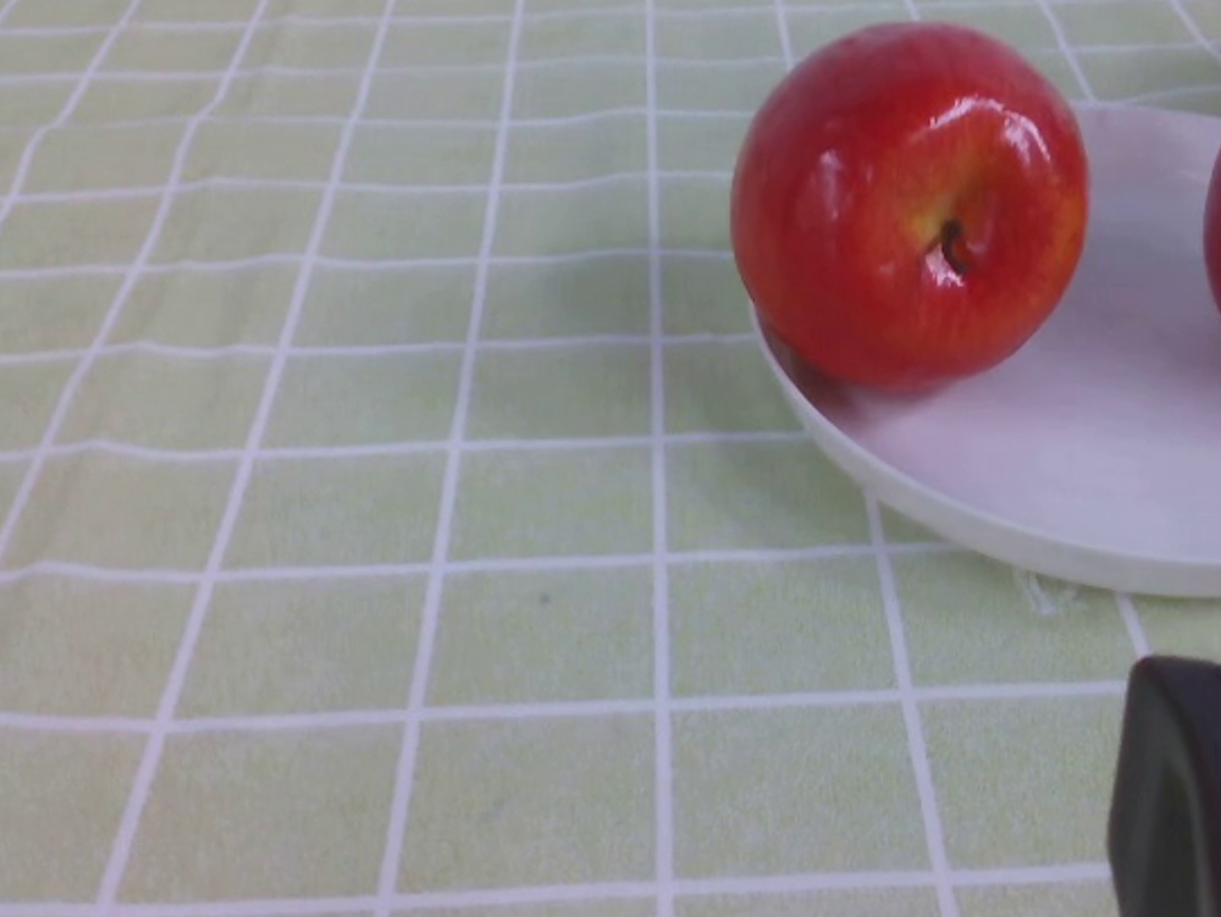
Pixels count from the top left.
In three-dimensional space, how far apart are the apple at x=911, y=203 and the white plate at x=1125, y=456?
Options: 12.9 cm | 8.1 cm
8.1 cm
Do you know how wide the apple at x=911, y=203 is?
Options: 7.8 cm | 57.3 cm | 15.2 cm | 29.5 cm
7.8 cm
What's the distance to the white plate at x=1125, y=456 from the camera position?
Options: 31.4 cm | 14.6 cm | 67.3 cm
31.4 cm
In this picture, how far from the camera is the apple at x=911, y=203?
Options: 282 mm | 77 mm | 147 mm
282 mm
